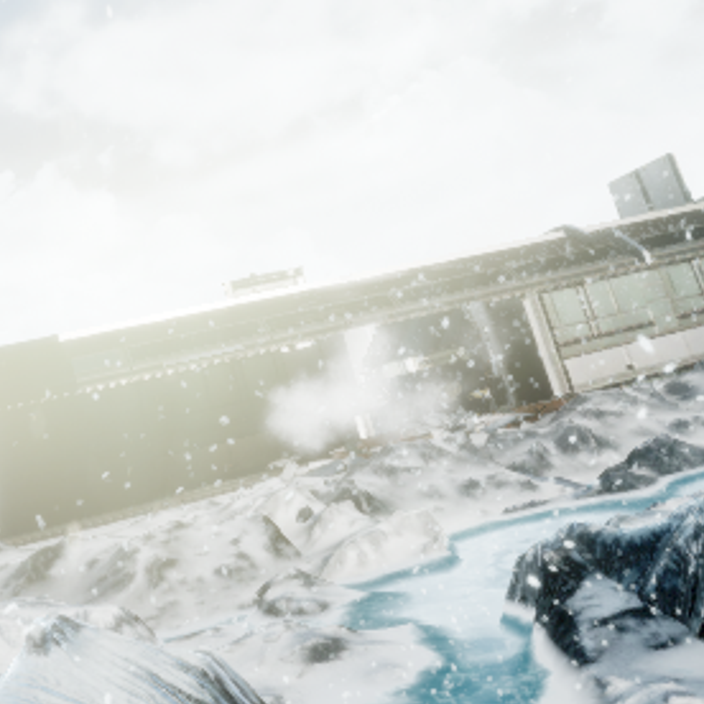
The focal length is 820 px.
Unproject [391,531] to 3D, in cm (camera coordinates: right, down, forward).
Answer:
(41, 260, 1332)

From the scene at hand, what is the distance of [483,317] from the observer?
21805 millimetres

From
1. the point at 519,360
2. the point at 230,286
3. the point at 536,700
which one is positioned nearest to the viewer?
the point at 536,700

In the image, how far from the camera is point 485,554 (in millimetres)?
13598

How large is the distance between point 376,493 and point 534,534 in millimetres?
2654

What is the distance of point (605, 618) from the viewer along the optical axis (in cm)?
795

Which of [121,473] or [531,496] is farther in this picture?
[121,473]

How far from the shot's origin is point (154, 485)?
61.4 feet

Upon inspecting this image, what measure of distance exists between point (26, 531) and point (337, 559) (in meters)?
8.43

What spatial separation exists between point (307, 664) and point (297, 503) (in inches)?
247

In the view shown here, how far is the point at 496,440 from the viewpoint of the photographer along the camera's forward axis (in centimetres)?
1810

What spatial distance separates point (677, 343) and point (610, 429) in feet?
23.5

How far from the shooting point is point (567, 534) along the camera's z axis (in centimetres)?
922

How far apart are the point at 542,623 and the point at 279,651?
8.28 ft

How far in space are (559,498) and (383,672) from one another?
741 centimetres

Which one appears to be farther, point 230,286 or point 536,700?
point 230,286

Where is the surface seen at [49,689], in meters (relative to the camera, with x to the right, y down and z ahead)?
(-1.78, 1.93, 4.83)

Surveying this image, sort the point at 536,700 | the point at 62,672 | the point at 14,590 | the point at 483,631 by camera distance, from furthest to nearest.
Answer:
the point at 14,590 → the point at 483,631 → the point at 536,700 → the point at 62,672

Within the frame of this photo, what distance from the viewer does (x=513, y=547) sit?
1373cm

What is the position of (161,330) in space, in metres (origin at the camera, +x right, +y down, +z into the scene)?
(-5.22, -0.58, 21.62)

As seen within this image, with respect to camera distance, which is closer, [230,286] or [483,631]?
[483,631]

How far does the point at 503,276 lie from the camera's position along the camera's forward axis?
1141 inches

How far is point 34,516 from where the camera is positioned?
17691mm
